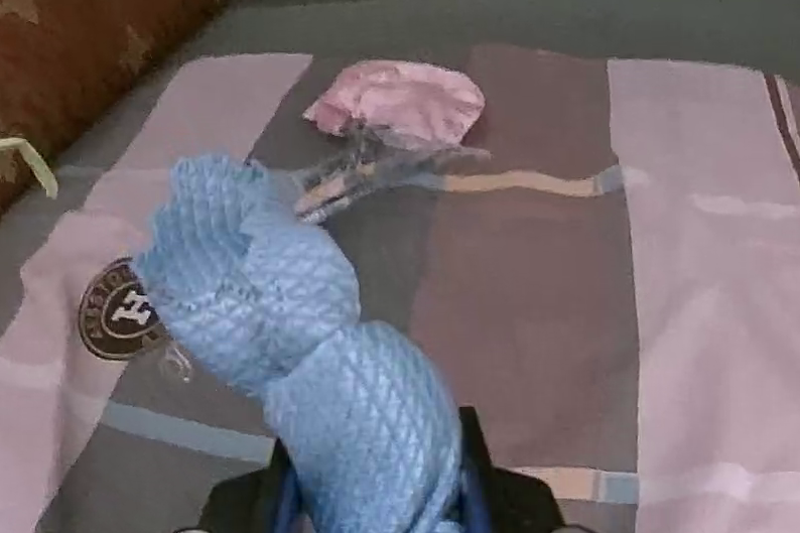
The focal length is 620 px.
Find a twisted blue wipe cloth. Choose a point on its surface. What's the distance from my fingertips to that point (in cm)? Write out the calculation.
Where the fingertips would meet: at (391, 444), depth ~ 12.9 cm
Twisted blue wipe cloth: at (250, 287), depth ~ 11.0 cm
Ahead = object depth - fingertip depth = 11.0 - 12.9 = -1.9 cm
Right of the fingertips ~ -2.5 cm
Down from the fingertips ~ -3.4 cm
Straight-line distance = sqrt(ahead**2 + right**2 + down**2) = sqrt((-1.9)**2 + (-2.5)**2 + (-3.4)**2) = 4.6 cm
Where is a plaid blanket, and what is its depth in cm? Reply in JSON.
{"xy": [714, 301], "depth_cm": 31.1}
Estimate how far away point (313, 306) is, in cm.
10.6
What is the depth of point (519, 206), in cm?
38.5
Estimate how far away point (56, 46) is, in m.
0.47
